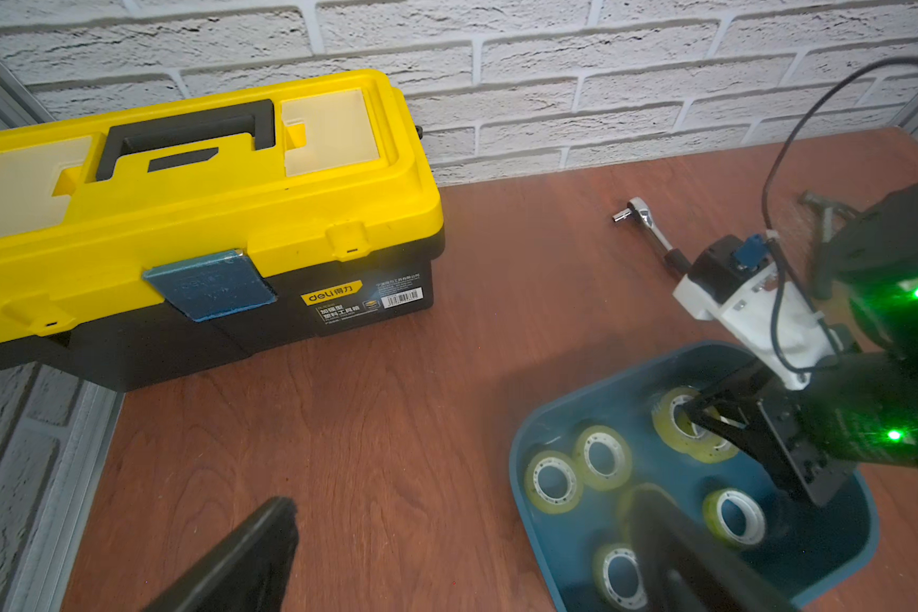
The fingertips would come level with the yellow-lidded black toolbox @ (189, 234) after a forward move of 17 cm.
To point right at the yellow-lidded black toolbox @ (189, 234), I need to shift 19 cm left and 2 cm up.
